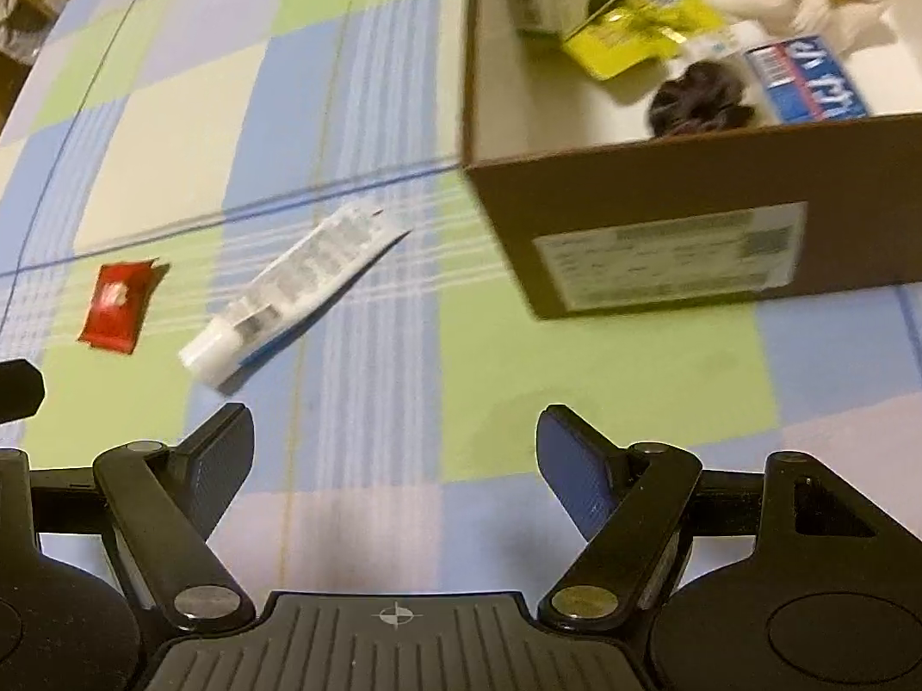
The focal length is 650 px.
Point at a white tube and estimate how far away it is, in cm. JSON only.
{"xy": [293, 293], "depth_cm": 34.7}
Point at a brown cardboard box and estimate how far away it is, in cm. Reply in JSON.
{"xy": [776, 175], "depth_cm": 18.3}
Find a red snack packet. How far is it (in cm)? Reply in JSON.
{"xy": [119, 304], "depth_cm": 38.6}
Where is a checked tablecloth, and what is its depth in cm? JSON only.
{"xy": [397, 372], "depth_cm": 31.1}
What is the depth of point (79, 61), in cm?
62.5
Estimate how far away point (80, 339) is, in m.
0.40
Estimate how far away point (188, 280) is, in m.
0.40
